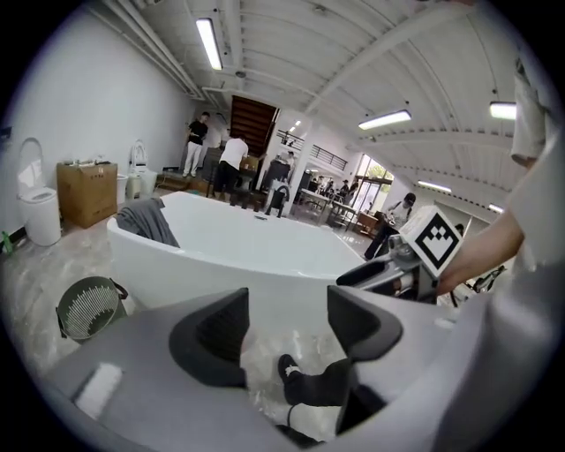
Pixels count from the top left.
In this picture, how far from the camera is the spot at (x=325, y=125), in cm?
Somewhere near 303.3 centimetres.
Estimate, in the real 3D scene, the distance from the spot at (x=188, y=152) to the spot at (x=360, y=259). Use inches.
Somewhere around 166.0 inches.
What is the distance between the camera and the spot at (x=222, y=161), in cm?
The depth is 228.0 centimetres.
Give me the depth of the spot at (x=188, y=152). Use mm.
2794 millimetres.
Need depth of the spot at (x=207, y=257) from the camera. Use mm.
I'd say 416 millimetres.
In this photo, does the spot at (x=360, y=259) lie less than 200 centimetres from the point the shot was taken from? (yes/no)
yes
